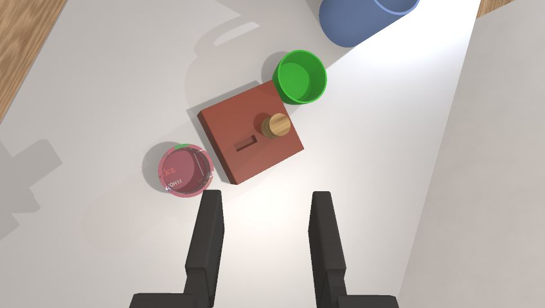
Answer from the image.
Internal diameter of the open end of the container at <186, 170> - 50 millimeters
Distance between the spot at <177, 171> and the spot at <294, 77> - 192 millimeters
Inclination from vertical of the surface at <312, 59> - 6 deg
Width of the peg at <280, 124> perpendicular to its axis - 25 millimeters
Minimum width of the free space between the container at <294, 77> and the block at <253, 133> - 6 millimeters
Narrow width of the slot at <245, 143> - 9 millimeters
